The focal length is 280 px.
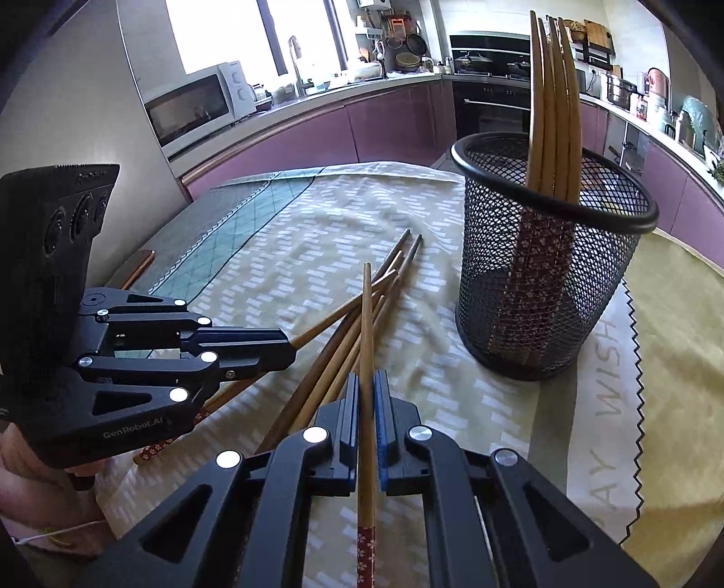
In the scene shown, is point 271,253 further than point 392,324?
Yes

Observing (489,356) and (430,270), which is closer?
(489,356)

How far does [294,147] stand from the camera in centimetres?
75.3

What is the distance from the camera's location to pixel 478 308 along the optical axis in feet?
0.39

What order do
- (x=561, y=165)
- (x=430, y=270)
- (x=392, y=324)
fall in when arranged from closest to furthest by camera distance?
(x=561, y=165) → (x=392, y=324) → (x=430, y=270)

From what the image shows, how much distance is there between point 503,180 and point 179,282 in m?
0.30

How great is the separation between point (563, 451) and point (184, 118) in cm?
102.7

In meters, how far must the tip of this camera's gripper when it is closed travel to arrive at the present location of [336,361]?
0.03

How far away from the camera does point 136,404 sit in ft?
0.25

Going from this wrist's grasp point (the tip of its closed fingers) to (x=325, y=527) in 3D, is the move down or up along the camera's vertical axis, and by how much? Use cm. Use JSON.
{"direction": "down", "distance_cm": 5.9}

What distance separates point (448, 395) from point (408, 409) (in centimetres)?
4.1

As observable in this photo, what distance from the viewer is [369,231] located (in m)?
0.23

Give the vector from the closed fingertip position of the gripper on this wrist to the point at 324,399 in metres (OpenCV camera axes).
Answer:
(-0.020, 0.007, 0.004)

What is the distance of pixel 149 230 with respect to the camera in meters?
0.40

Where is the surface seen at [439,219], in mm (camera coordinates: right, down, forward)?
(65, -80, 224)

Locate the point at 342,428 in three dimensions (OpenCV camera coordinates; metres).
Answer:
(-0.007, 0.037, 0.084)

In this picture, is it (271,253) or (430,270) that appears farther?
(271,253)

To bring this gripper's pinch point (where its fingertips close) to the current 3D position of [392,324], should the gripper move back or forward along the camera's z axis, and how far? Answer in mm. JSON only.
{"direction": "forward", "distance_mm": 32}

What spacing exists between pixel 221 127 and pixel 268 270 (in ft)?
2.73

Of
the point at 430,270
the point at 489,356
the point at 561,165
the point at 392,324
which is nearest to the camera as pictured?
the point at 561,165

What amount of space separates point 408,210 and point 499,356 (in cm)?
16.2

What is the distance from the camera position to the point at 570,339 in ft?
0.32

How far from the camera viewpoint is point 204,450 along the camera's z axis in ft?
0.42

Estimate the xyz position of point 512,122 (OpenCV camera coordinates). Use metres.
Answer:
(1.145, -1.466, 1.534)

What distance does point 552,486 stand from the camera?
0.05 m

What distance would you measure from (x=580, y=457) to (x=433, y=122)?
88.09 inches

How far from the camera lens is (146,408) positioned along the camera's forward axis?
0.236 ft
